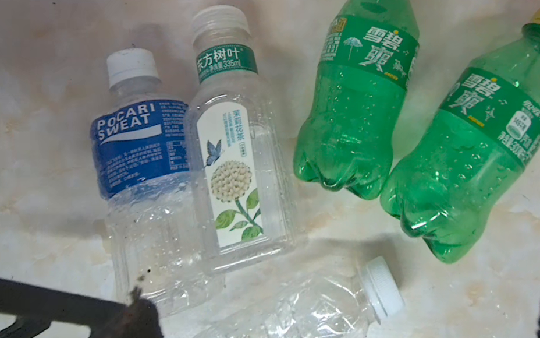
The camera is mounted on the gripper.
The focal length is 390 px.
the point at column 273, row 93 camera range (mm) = 299
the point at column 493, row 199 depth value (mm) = 210
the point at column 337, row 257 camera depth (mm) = 287
